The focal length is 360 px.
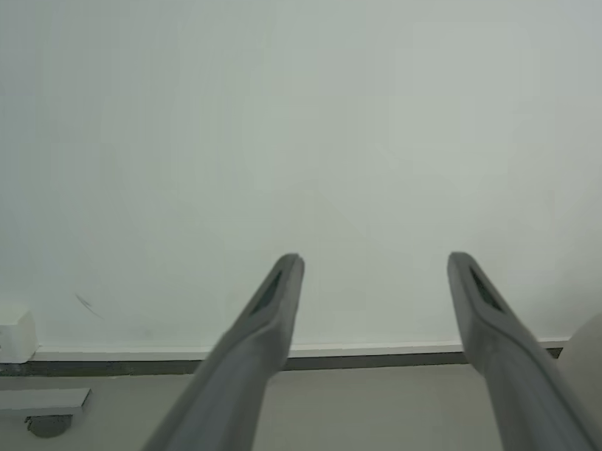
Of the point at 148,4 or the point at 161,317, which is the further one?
the point at 161,317

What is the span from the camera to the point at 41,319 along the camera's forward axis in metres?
0.746

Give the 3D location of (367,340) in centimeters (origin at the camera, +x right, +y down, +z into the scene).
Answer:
(15.2, 26.3, 79.4)

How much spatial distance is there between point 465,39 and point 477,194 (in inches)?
10.83

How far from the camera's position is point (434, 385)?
2.538 feet

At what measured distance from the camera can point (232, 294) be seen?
73.3cm

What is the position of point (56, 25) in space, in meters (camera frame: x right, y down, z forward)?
(-0.337, -0.279, 0.555)

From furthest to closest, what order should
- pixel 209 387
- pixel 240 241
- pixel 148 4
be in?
pixel 240 241 > pixel 148 4 > pixel 209 387

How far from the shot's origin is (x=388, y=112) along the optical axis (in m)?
0.595

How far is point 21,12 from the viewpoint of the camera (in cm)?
54.8

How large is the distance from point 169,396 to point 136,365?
0.099 metres

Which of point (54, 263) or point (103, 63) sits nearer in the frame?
point (103, 63)

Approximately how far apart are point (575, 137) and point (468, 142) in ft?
0.731

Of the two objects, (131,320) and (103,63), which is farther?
(131,320)

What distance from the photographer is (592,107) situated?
1.914 ft

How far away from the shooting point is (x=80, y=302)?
73.3 centimetres

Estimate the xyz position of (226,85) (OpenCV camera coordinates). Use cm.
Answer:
(-11.0, -21.5, 58.3)

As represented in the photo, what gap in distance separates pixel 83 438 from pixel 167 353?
0.619 feet

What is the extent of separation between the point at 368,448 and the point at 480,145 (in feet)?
1.976

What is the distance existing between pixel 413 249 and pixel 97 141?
57.4cm

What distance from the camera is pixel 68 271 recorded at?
70.6cm

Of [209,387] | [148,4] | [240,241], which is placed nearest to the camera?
[209,387]

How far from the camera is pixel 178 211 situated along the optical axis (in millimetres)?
664
